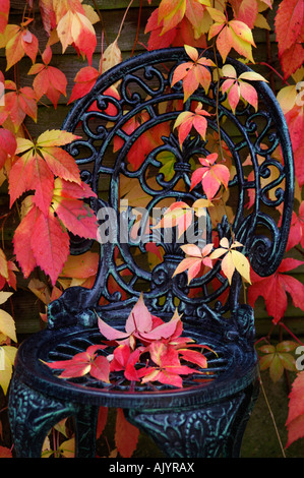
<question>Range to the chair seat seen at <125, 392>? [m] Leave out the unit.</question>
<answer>1.26</answer>
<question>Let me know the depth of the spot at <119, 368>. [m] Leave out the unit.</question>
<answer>1.37</answer>
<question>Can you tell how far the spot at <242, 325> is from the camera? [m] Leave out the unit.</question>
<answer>1.48</answer>
